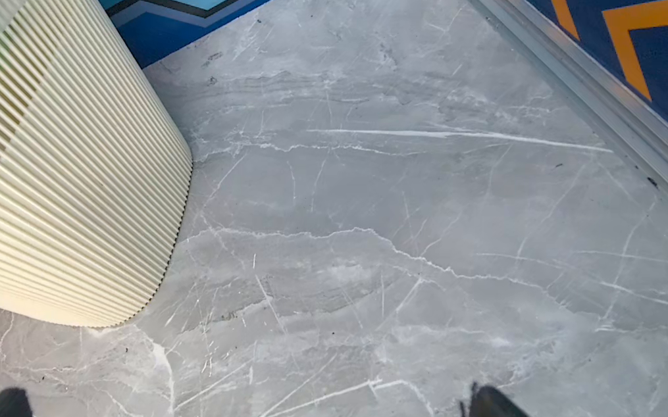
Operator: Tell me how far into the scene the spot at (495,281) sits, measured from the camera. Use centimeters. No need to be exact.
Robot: 34 centimeters
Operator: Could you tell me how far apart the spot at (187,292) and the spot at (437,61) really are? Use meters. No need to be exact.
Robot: 0.30 meters
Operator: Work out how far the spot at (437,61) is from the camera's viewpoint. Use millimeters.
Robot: 427 millimeters
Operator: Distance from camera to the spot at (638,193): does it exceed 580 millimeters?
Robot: no
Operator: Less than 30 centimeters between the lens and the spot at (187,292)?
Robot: no
